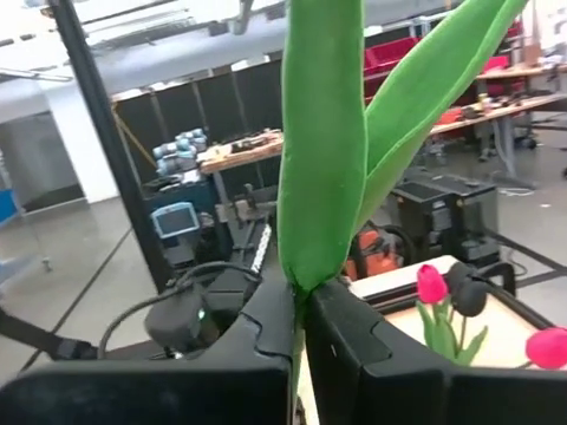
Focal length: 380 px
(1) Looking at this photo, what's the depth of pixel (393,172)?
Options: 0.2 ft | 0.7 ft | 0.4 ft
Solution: 0.4 ft
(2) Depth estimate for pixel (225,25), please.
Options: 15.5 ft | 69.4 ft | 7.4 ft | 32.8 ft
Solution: 15.5 ft
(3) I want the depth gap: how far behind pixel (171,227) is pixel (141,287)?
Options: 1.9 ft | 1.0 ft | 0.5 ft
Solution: 1.9 ft
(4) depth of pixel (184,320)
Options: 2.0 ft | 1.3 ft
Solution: 1.3 ft
